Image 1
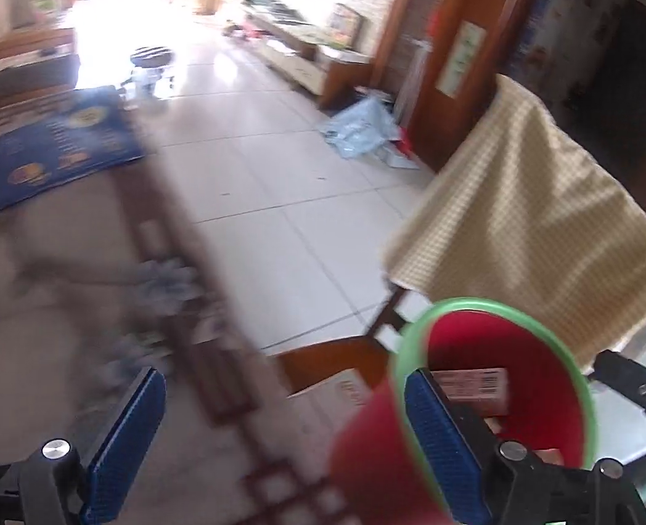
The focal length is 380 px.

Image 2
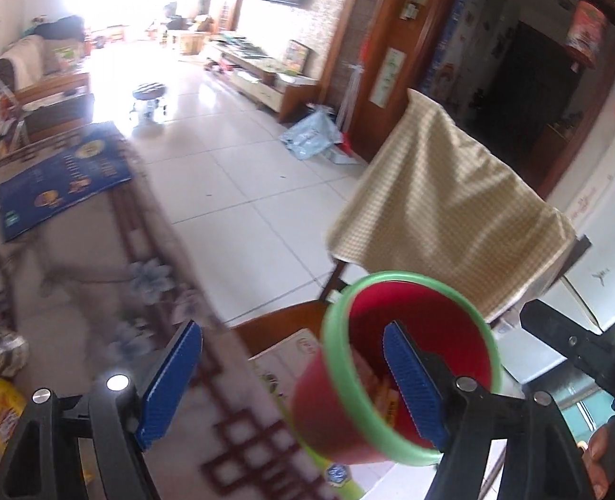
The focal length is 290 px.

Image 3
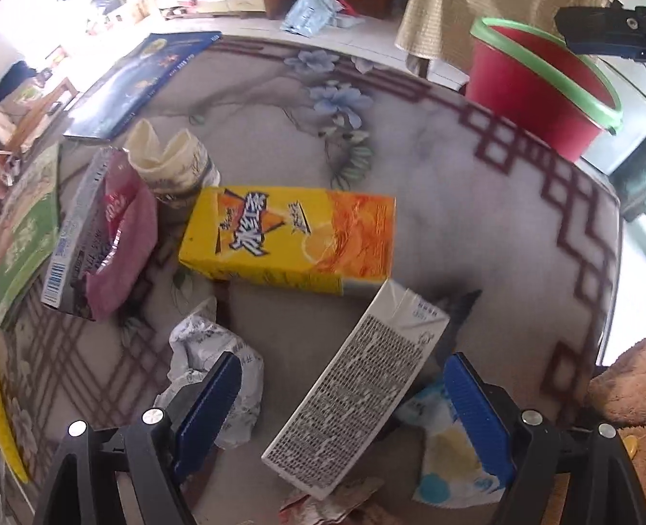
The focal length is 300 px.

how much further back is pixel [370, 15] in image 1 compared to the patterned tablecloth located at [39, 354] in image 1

It's 204.4 cm farther away.

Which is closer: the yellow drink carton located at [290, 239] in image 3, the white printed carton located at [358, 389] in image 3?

Pretty sure it's the white printed carton.

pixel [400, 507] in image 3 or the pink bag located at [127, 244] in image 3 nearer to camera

pixel [400, 507] in image 3

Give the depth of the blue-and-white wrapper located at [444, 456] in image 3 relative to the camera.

Its depth is about 13.1 cm.

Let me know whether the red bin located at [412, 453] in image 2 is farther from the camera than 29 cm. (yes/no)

no

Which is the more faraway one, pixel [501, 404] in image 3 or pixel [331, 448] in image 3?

Pixel [331, 448] in image 3.

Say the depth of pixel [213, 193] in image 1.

Around 158.5 cm.

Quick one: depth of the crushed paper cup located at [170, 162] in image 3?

Close to 15.2 cm.

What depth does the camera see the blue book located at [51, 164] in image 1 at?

Roughly 37.9 cm.

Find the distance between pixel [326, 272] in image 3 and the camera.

Close to 16.2 cm.

